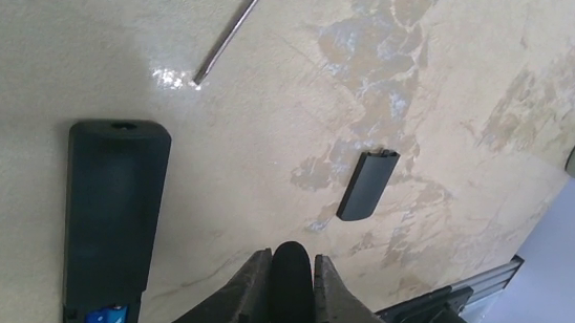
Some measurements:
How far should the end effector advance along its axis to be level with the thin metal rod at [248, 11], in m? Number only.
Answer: 0.092
